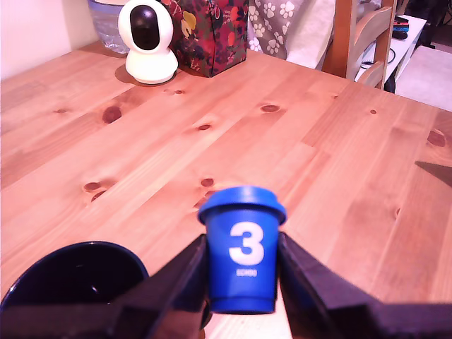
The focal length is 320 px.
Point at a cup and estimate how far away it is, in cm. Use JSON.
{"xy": [242, 217], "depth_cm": 11.1}
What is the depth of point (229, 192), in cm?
11.4
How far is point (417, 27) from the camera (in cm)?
158.8
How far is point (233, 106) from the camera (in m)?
0.496
